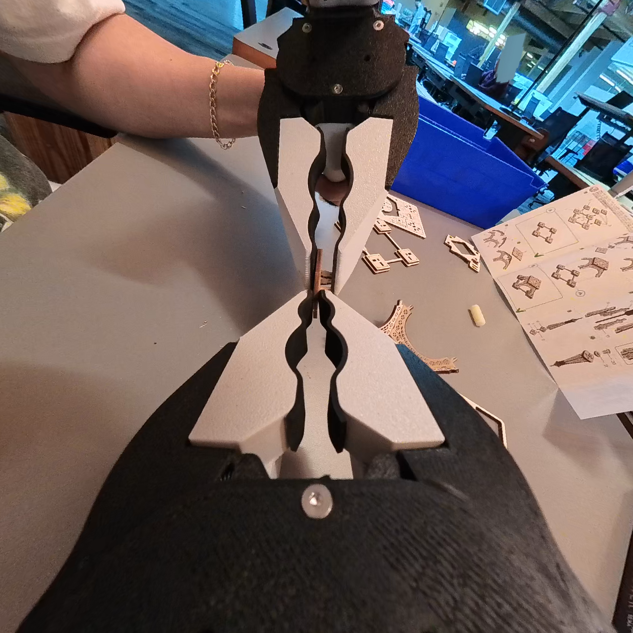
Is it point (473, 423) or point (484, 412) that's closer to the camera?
point (473, 423)
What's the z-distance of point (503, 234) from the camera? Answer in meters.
approx. 0.41 metres
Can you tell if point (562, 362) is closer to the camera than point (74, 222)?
no
